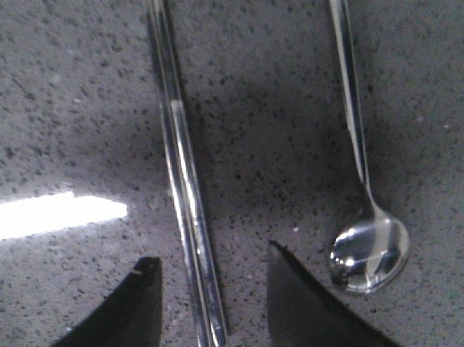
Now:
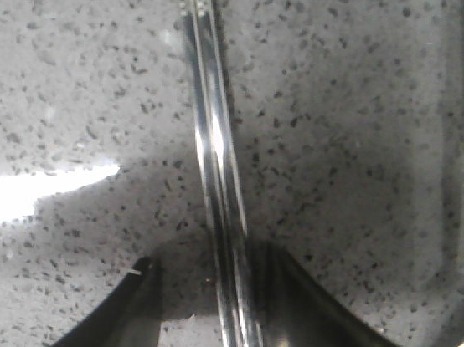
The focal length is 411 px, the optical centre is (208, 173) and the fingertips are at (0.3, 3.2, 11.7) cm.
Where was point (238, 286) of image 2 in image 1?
[189, 191]
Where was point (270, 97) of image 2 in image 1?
[205, 65]
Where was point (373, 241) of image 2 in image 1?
[282, 163]
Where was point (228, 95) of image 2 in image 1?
[177, 64]
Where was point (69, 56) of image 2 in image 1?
[70, 40]
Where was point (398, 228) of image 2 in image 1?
[298, 153]
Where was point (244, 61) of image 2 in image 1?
[187, 41]
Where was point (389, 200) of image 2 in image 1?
[290, 133]
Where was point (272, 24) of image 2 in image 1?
[204, 18]
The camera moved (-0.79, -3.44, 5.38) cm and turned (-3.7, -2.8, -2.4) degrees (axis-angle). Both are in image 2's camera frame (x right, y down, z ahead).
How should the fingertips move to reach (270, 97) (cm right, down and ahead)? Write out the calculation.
Match in image 1: (205, 65)
Lens distortion: small
With the camera's turn undone = (205, 65) rotated by (3.7, 2.8, 2.4) degrees = (230, 36)
Parallax in y = 36 − 97 = -61 px
Pixels from centre = 36 − 173 = -137 px
Depth = (focal length × move down − pixels from centre × move ahead) / parallax = (411 × (-3.44) − (-137) × 5.38) / (-61) = (-1413.84 − (-737.06)) / (-61) = -676.78 / (-61) = 11.1 cm
Right of the camera = (x − centre x) × depth / focal length = (270 − 208) × 11.1 / 411 = 1.7 cm
Down from the camera = (y − centre y) × depth / focal length = (97 − 173) × 11.1 / 411 = -2.1 cm
Offset = (right, down, depth) − fingertips = (1.7, -2.1, 11.1) − (0.3, 3.2, 11.7) = (1.4, -5.3, -0.6) cm
Between the fingers? no
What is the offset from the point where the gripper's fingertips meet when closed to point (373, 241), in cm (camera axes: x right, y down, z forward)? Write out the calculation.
Match in image 1: (282, 163)
Lens distortion: small
With the camera's turn undone = (282, 163) rotated by (3.7, 2.8, 2.4) degrees = (304, 140)
Parallax in y = 140 − 241 = -101 px
Pixels from centre = 140 − 173 = -33 px
Depth = (focal length × move down − pixels from centre × move ahead) / parallax = (411 × (-3.44) − (-33) × 5.38) / (-101) = (-1413.84 − (-177.54)) / (-101) = -1236.3 / (-101) = 12.2 cm
Right of the camera = (x − centre x) × depth / focal length = (373 − 208) × 12.2 / 411 = 4.9 cm
Down from the camera = (y − centre y) × depth / focal length = (241 − 173) × 12.2 / 411 = 2.0 cm
Offset = (right, down, depth) − fingertips = (4.9, 2.0, 12.2) − (0.3, 3.2, 11.7) = (4.6, -1.2, 0.5) cm
Between the fingers? maybe
